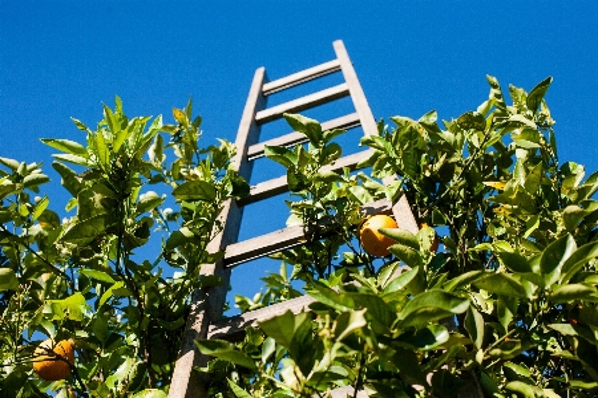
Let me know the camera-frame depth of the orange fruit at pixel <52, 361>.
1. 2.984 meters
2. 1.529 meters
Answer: 2. 1.529 meters
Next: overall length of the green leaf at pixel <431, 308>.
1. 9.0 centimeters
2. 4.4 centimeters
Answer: 1. 9.0 centimeters
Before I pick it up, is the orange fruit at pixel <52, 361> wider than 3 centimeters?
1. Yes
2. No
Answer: 1. Yes
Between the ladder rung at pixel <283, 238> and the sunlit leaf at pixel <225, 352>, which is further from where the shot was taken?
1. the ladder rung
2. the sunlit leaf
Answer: 1. the ladder rung
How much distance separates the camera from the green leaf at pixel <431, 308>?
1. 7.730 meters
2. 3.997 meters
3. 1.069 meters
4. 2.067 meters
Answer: 3. 1.069 meters
